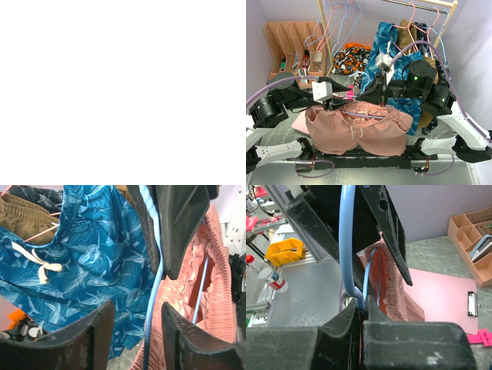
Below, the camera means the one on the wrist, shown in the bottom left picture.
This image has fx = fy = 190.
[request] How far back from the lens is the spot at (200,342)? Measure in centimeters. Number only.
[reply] 7.7
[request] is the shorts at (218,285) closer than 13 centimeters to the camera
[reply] no
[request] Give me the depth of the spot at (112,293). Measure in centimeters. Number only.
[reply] 60.6
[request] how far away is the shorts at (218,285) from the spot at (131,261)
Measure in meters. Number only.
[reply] 0.349
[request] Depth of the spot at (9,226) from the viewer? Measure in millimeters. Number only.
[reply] 508
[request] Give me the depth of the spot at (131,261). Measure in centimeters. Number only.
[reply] 54.8
